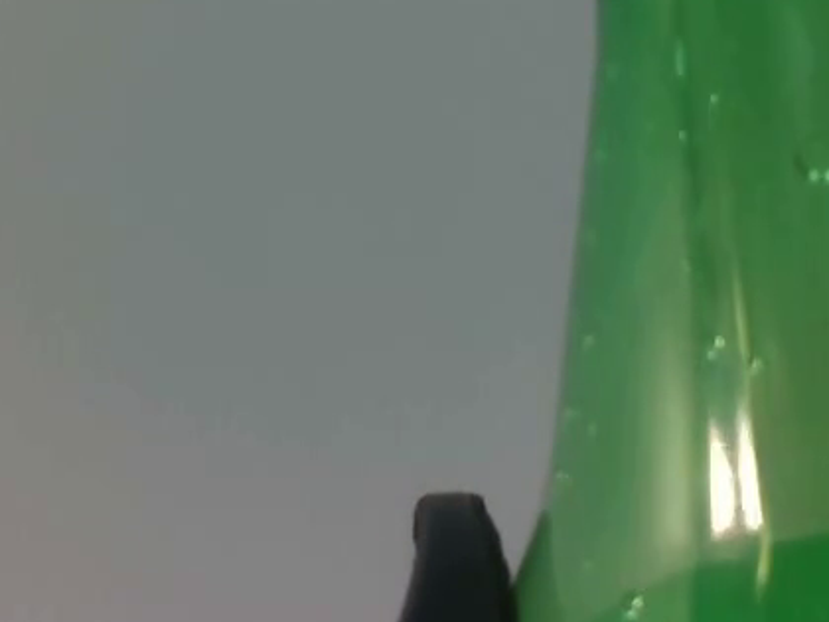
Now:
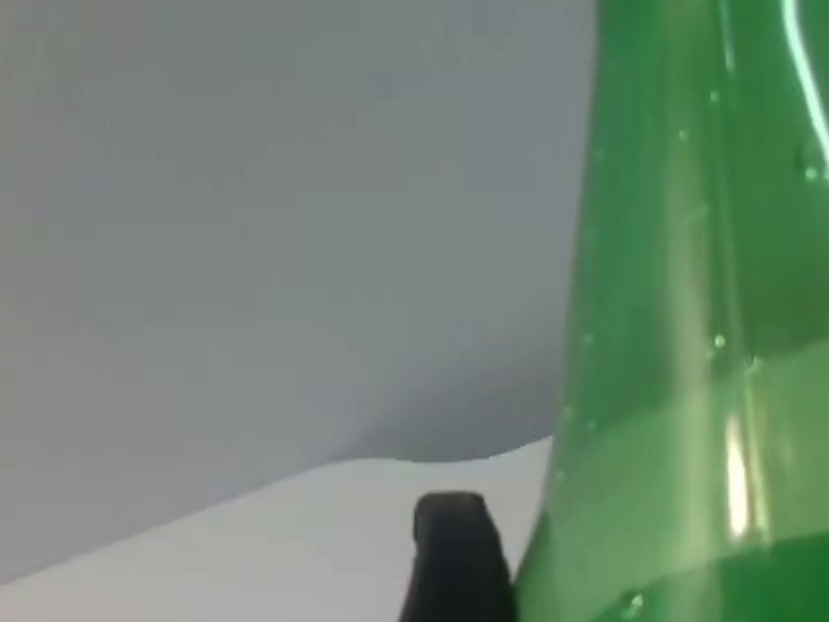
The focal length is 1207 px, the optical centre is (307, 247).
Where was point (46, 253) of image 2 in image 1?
out of view
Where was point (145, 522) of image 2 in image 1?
out of view
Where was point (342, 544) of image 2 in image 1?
out of view
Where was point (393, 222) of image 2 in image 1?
out of view
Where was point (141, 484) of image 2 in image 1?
out of view
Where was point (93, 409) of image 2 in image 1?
out of view
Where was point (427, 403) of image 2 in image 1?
out of view
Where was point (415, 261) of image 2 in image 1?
out of view
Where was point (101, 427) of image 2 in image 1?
out of view
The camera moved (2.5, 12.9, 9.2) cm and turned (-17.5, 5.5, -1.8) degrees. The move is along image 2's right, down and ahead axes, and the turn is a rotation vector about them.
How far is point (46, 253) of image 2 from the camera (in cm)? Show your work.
Same point in image 1: out of view, so can't triangulate
Depth by eye ≈ 35.6 cm
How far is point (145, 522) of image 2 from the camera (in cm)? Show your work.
Same point in image 1: out of view, so can't triangulate
Depth by eye ≈ 40.4 cm
